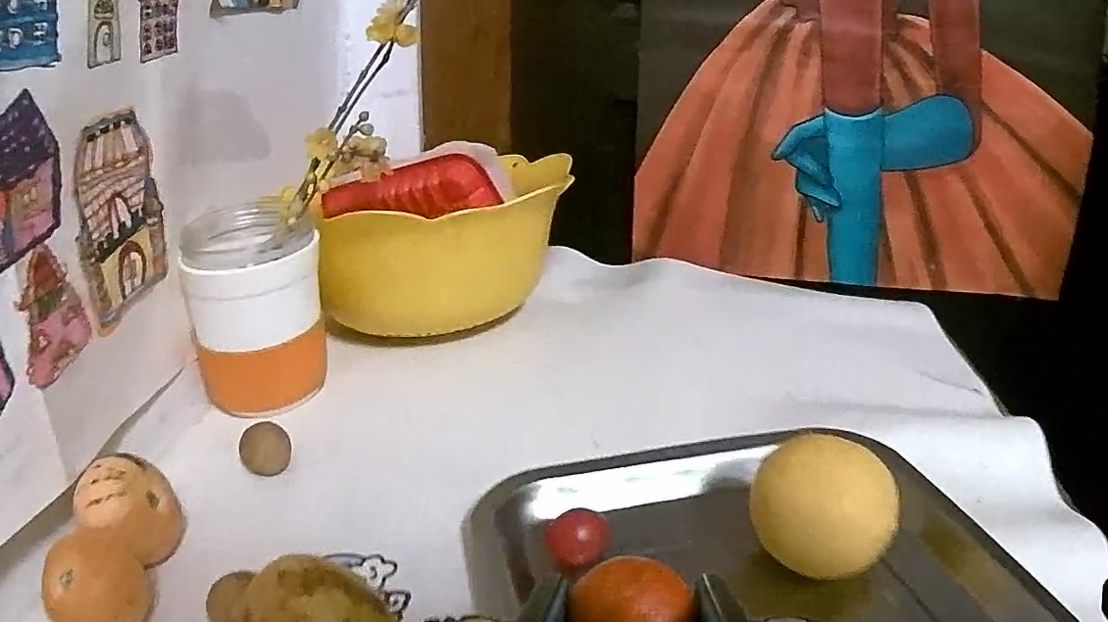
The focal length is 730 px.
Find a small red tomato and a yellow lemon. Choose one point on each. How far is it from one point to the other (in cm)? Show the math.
Small red tomato: at (576, 537), depth ≈ 28.0 cm
Yellow lemon: at (824, 504), depth ≈ 26.1 cm
Difference in the image plane ≈ 9.4 cm
Depth difference = 28.0 − 26.1 = 1.9 cm
Total distance = √(difference in the image plane² + depth difference²) = √(9.4² + 1.9²) = 9.6 cm
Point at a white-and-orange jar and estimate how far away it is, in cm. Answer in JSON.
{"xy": [257, 316], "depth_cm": 35.1}
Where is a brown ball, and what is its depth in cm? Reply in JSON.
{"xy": [265, 449], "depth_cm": 32.5}
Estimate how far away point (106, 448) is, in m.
0.29
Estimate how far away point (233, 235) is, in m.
0.35
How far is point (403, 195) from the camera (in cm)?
44.3
